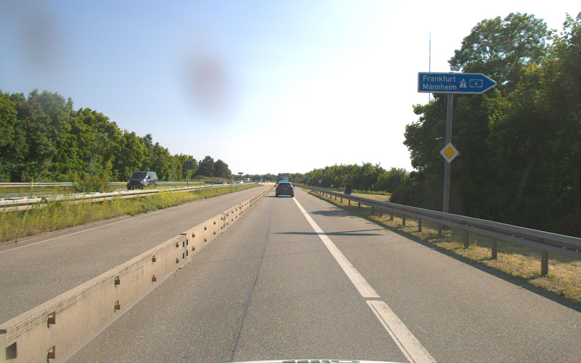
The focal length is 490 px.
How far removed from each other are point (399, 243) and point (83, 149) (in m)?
54.3

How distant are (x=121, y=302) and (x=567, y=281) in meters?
6.78

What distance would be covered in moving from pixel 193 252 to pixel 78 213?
799 centimetres

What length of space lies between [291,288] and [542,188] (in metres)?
19.3

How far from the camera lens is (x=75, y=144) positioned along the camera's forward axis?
54.7m

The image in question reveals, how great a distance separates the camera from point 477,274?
8.45 metres

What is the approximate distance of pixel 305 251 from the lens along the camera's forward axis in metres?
11.1

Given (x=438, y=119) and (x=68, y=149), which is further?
(x=68, y=149)

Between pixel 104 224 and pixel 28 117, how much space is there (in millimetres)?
37063

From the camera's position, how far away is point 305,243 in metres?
12.6

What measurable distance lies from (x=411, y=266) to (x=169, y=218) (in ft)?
43.4

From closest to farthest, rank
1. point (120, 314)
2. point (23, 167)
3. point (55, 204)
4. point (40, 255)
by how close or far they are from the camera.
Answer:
1. point (120, 314)
2. point (40, 255)
3. point (55, 204)
4. point (23, 167)

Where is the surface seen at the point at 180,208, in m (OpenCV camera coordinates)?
(-6.29, 1.57, 26.80)

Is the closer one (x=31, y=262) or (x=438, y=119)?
(x=31, y=262)

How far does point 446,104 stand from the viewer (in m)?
32.0

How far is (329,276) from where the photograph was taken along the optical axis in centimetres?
820

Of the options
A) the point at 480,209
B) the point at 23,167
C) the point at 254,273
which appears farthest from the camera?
the point at 23,167

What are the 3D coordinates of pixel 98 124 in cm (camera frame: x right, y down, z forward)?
(-2681, -700, 6673)

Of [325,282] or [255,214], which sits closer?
[325,282]

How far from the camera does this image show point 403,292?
698 cm

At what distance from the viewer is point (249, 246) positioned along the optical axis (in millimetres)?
11802

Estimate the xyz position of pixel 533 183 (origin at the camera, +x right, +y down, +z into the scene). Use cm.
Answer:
(1148, 22, 2357)

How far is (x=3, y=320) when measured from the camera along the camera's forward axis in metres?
5.48
